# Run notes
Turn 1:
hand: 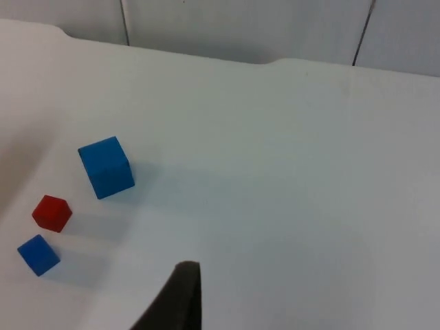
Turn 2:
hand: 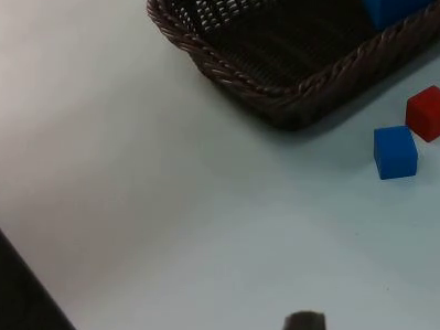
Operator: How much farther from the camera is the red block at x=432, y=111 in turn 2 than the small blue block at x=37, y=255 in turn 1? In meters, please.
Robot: 0.077 m
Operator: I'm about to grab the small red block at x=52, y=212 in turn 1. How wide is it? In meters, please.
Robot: 0.039 m
